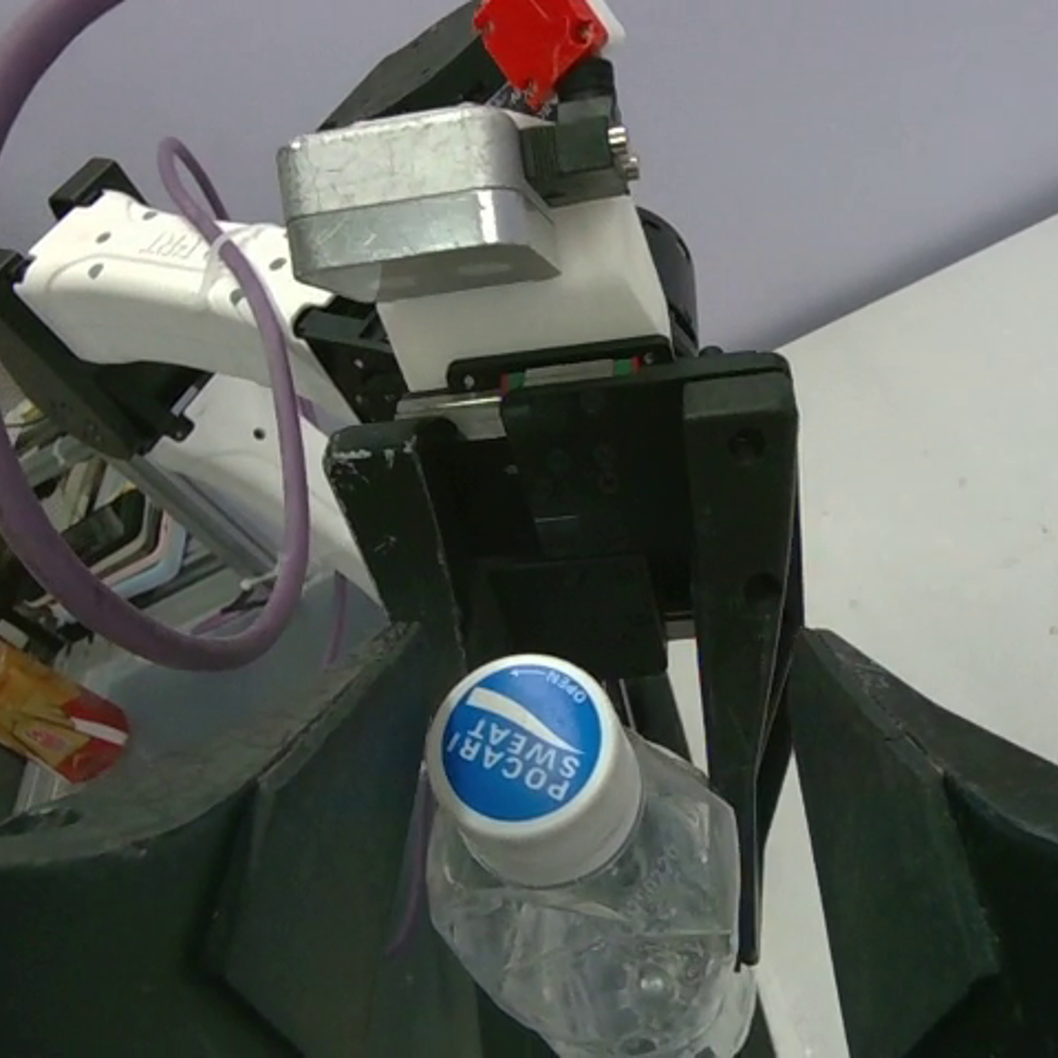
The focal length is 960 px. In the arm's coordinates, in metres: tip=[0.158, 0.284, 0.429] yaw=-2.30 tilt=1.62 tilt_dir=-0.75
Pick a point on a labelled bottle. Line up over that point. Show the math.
Labelled bottle: pixel (583, 836)
Where the gripper would land: (710, 782)
Gap right in the image ≈ -0.008 m
Gap up in the image ≈ -0.025 m
Image right, in the arm's axes = (cos(yaw), sin(yaw)) = (cos(-2.30), sin(-2.30)) = (-0.666, -0.746)
Image up, in the arm's axes = (-sin(yaw), cos(yaw)) = (0.746, -0.666)
Move = gap right × image right + gap up × image up = -0.008 × (-0.666, -0.746) + (-0.025) × (0.746, -0.666) = (-0.013, 0.023) m
Goal = tip + move = (0.158, 0.284) + (-0.013, 0.023) = (0.145, 0.307) m
Distance to move = √((-0.013)² + 0.023²) = 0.026 m
Lined up to begin with (within 0.02 m)? 0.026 ≥ 0.02, so no
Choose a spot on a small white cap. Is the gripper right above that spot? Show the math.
Small white cap: pixel (532, 761)
Where the gripper would land: (710, 782)
Gap right in the image ≈ -0.012 m
Gap up in the image ≈ -0.018 m, after correcting for the viewing angle (in raw pixels, the point is above the landing spot)
Image right, in the arm's axes = (cos(yaw), sin(yaw)) = (cos(-2.30), sin(-2.30)) = (-0.666, -0.746)
Image up, in the arm's axes = (-sin(yaw), cos(yaw)) = (0.746, -0.666)
Move = gap right × image right + gap up × image up = -0.012 × (-0.666, -0.746) + (-0.018) × (0.746, -0.666) = (-0.005, 0.021) m
Goal = tip + move = (0.158, 0.284) + (-0.005, 0.021) = (0.153, 0.305) m
Distance to move = √((-0.005)² + 0.021²) = 0.022 m
Lined up (within 0.02 m)? 0.022 ≥ 0.02, so no
